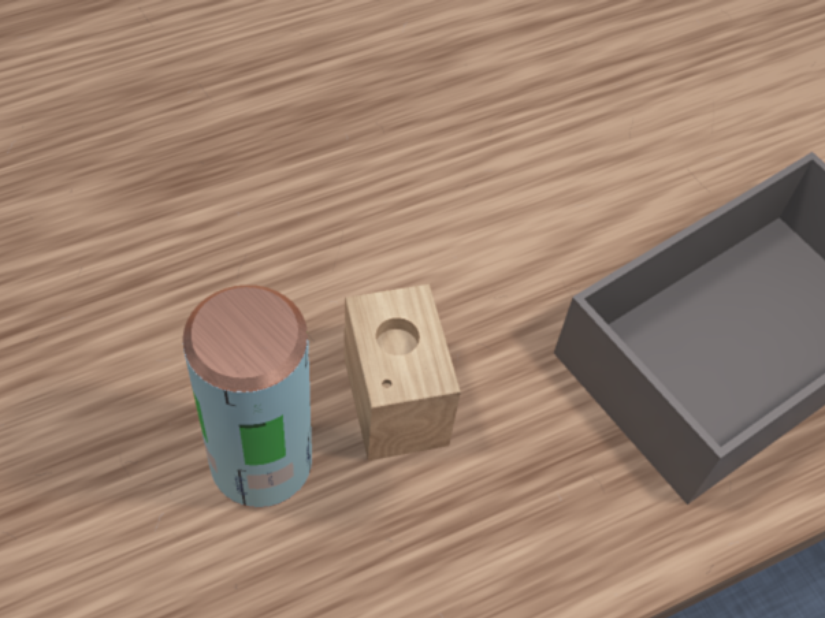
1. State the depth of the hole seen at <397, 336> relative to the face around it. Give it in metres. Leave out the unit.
0.011
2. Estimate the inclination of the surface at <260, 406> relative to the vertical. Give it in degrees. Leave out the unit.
0
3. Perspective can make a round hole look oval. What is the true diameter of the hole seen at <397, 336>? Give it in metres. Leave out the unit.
0.022
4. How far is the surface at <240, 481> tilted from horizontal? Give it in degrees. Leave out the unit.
90
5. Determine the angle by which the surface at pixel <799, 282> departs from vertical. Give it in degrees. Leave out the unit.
90
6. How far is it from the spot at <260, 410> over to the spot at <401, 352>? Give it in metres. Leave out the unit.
0.110
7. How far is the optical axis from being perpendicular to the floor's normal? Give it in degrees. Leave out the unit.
57
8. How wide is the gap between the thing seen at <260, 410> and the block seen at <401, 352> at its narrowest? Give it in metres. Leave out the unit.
0.029
